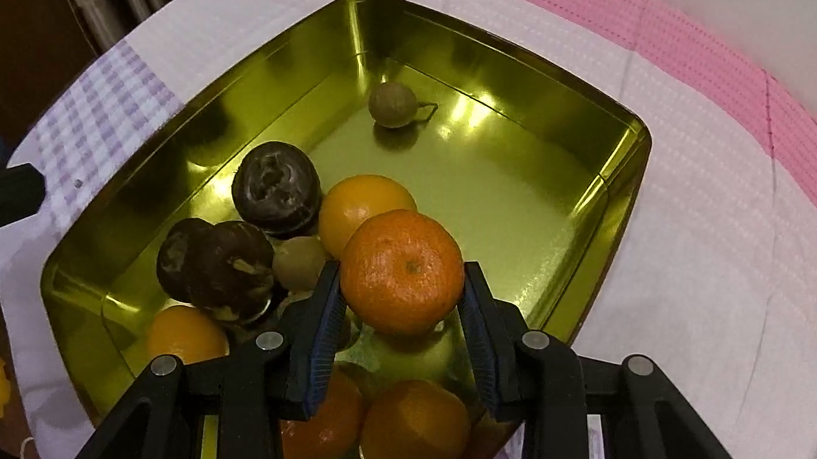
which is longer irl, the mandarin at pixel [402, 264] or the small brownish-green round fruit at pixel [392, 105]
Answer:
The mandarin.
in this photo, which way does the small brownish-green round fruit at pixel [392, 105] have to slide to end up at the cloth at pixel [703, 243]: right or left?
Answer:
Right.
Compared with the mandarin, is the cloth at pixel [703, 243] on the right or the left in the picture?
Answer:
Right.
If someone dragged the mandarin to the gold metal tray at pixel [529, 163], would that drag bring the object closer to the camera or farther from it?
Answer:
Farther.
